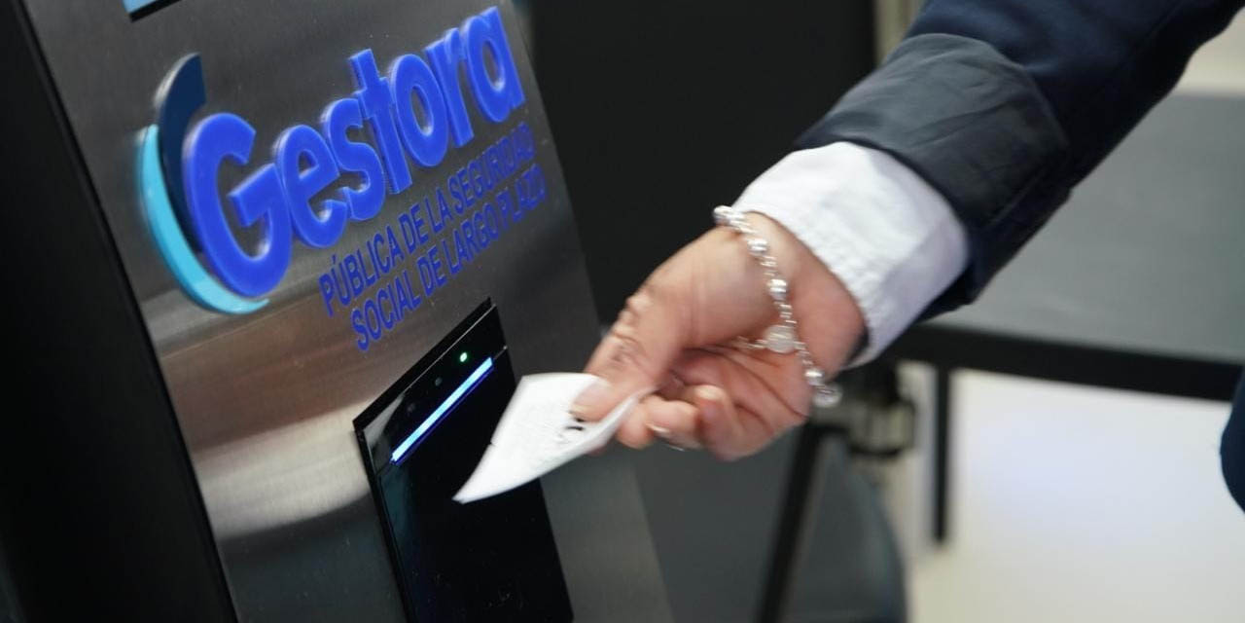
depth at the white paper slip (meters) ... 0.738
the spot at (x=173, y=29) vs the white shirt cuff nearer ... spot at (x=173, y=29)
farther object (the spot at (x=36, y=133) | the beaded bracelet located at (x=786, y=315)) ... beaded bracelet located at (x=786, y=315)
